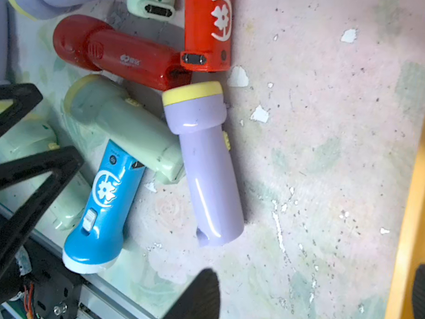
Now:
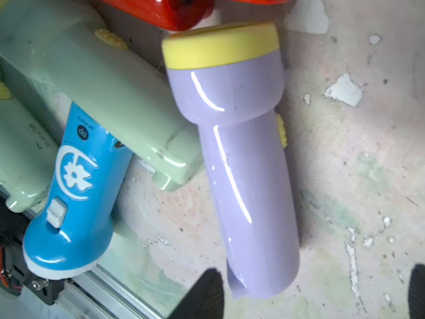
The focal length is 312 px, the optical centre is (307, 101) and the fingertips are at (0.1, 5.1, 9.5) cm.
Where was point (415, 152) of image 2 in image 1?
[298, 142]
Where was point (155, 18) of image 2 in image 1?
[159, 85]
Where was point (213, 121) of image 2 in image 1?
[187, 130]
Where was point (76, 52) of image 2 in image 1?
[114, 109]
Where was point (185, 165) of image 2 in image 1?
[172, 167]
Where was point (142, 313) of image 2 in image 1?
out of view
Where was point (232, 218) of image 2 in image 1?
[200, 190]
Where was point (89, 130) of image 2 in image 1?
[117, 157]
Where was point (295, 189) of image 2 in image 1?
[239, 180]
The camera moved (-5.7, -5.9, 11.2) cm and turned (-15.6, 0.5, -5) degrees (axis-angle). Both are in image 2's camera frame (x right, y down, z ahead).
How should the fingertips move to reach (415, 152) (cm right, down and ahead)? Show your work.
Match in image 1: (298, 142)
Lens distortion: small
Without the rotation = (298, 142) rotated by (15.6, -0.5, 5) degrees = (295, 56)
Shift in x = 295 − 415 = -120 px
Pixels from centre = 295 − 307 = -12 px
Depth = (focal length × move right − pixels from centre × move ahead) / shift = (312 × (-5.7) − (-12) × 11.2) / (-120) = (-1778.4 − (-134.4)) / (-120) = -1644 / (-120) = 13.7 cm
Right of the camera ≈ 4.8 cm
Down from the camera ≈ 2.1 cm
Offset = (right, down, depth) − fingertips = (4.8, 2.1, 13.7) − (0.1, 5.1, 9.5) = (4.7, -3.0, 4.2) cm
Is that point where the fingertips would close? no
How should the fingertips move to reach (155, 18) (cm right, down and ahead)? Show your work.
Match in image 1: (159, 85)
Lens distortion: small, but non-square pixels can throw off triangulation
Estimated depth ≈ 12.9 cm
Right of the camera ≈ -6.3 cm
Down from the camera ≈ -3.2 cm
Offset = (right, down, depth) − fingertips = (-6.3, -3.2, 12.9) − (0.1, 5.1, 9.5) = (-6.4, -8.3, 3.4) cm
Is that point where the fingertips would close? no
